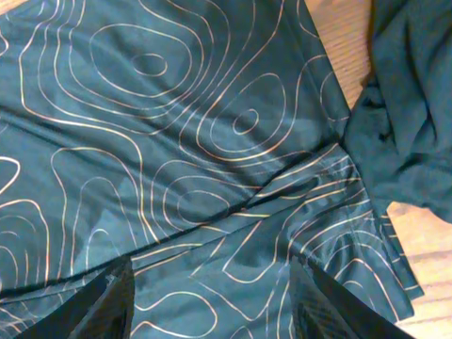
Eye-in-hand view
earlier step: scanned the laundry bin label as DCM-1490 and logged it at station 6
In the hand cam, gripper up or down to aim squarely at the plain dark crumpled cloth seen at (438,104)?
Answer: Shift up, then it points at the plain dark crumpled cloth seen at (438,104).
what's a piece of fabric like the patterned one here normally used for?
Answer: sewing, covering or wearing
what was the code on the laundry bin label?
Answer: DCM-1490
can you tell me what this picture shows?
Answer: a dark teal cloth with wavy, ring-like lines is spread over a light wooden surface, with a plain dark cloth bunched up at the top right and two dark gripper fingers at the bottom edge.
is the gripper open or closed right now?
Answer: open
